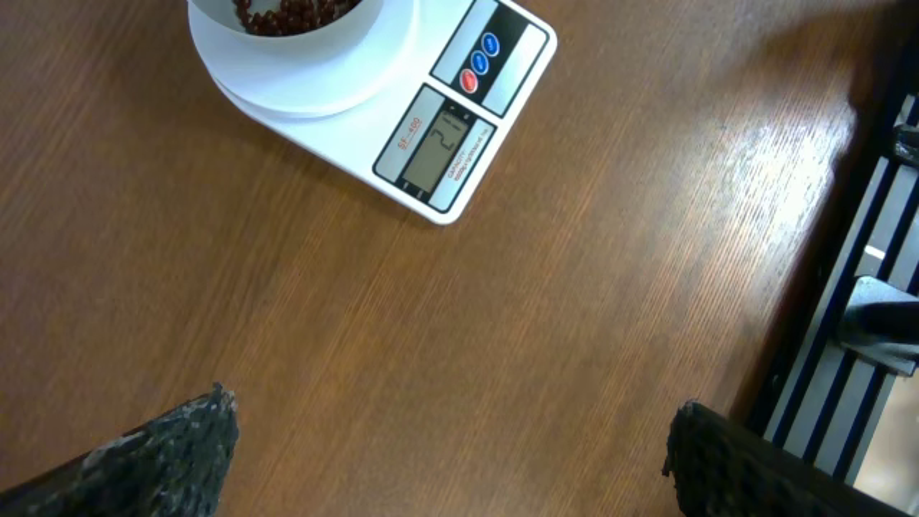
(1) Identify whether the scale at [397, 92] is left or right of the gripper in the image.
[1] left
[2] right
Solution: 1
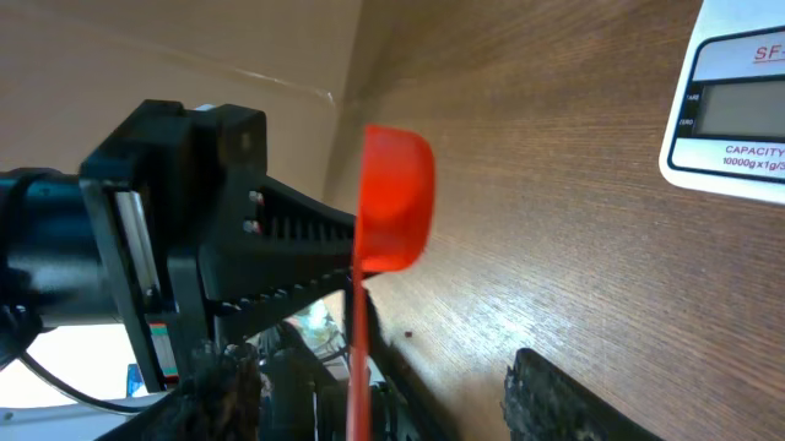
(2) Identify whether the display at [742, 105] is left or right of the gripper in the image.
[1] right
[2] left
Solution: 1
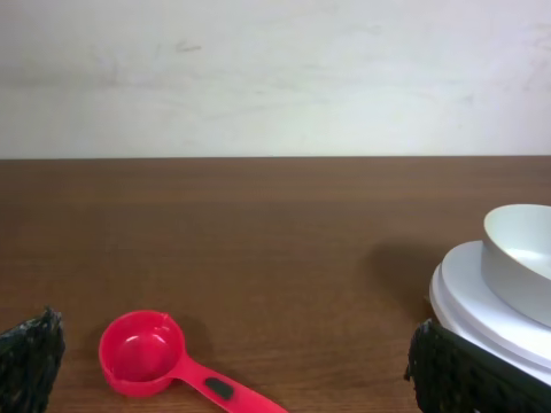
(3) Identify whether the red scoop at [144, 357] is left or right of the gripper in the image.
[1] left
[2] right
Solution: 1
